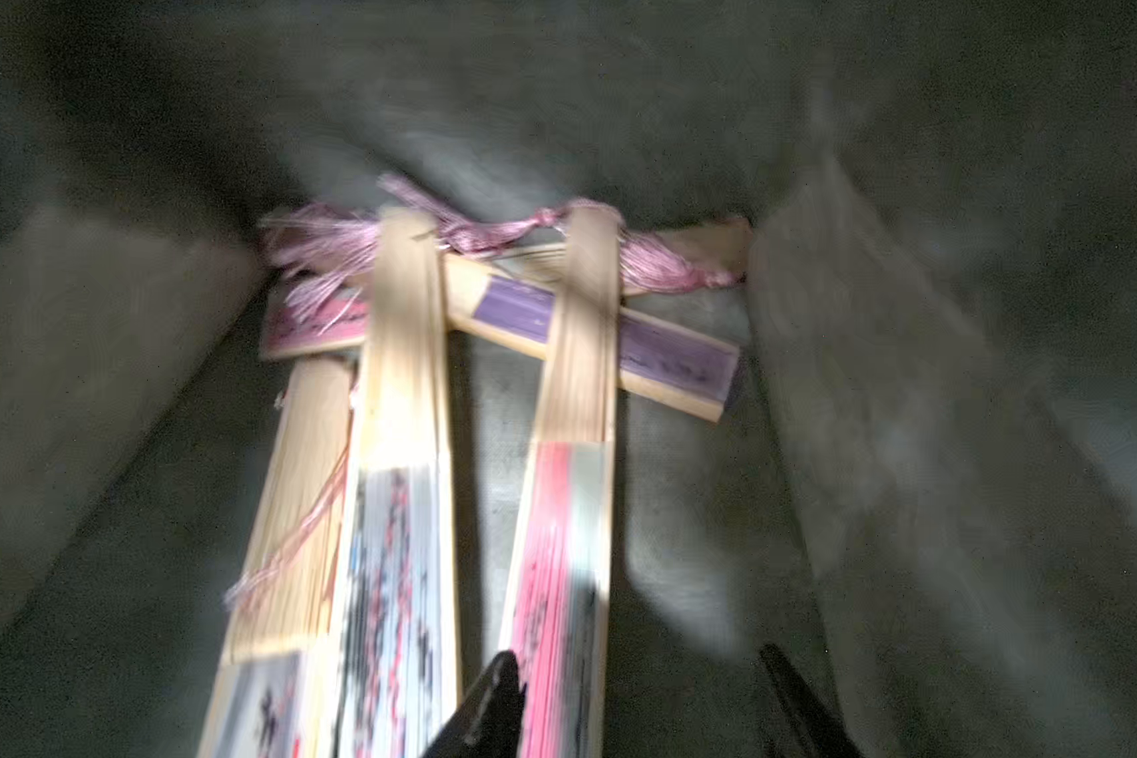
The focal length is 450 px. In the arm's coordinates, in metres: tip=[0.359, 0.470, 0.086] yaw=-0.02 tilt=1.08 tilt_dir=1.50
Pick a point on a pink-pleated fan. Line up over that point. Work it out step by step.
Pink-pleated fan: at (558, 534)
Where the gripper would land: (609, 690)
Error right in the picture ~ -0.019 m
Error up in the picture ~ 0.043 m
Picture right, in the arm's axes = (cos(yaw), sin(yaw)) = (cos(-0.02), sin(-0.02)) = (1.000, -0.020)
Picture up, in the arm's axes = (-sin(yaw), cos(yaw)) = (0.020, 1.000)
Move = error right * picture right + error up * picture up = -0.019 * (1.000, -0.020) + 0.043 * (0.020, 1.000) = (-0.018, 0.043) m
New position = tip + move = (0.359, 0.470) + (-0.018, 0.043) = (0.341, 0.513) m
Length of the move = sqrt((-0.018)**2 + 0.043**2) = 0.047 m
Already lined up (within 0.02 m)? 0.047 >= 0.02, so no
